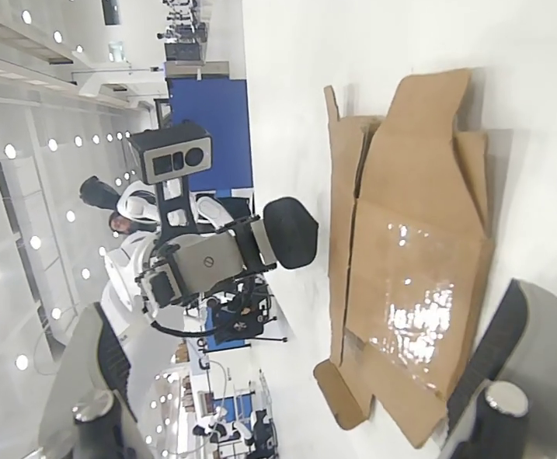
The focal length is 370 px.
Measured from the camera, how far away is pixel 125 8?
227.27 inches

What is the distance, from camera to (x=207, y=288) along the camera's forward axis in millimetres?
303

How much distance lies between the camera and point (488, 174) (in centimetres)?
14.5

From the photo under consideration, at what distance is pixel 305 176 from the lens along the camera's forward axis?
38.1 centimetres

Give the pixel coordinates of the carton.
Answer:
(412,253)

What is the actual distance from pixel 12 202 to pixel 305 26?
548.3 cm

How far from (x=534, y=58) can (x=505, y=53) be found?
0.014m

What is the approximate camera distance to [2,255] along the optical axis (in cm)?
443.5

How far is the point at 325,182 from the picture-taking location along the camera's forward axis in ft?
1.064

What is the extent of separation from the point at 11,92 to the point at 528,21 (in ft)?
19.996

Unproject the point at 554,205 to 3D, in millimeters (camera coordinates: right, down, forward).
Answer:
(91, -8, 119)

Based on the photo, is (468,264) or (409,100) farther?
(409,100)

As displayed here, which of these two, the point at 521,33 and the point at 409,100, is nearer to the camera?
the point at 521,33

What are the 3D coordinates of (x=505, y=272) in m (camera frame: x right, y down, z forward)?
(0.088, 0.016, 0.138)

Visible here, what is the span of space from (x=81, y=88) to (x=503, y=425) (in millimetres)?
6867

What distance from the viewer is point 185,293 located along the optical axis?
297 mm

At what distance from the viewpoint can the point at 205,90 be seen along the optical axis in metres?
1.467

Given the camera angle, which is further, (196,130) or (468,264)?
(196,130)
